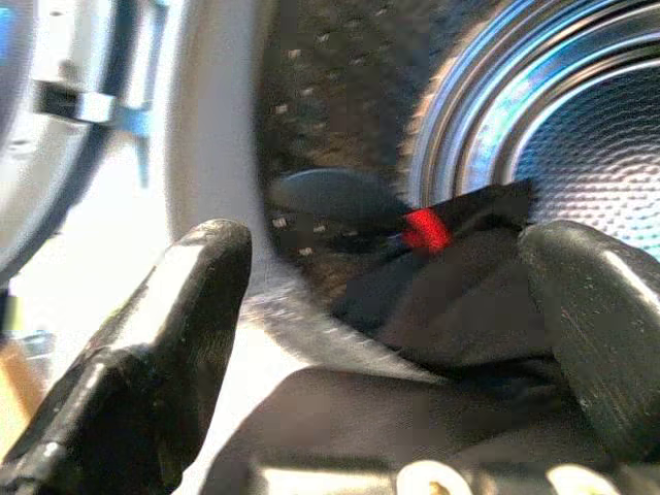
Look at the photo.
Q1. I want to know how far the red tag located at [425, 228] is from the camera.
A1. approximately 353 millimeters

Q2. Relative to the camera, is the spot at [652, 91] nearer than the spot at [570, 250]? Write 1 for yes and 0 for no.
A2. 0

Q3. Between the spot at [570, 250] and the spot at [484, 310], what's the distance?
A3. approximately 154 millimeters

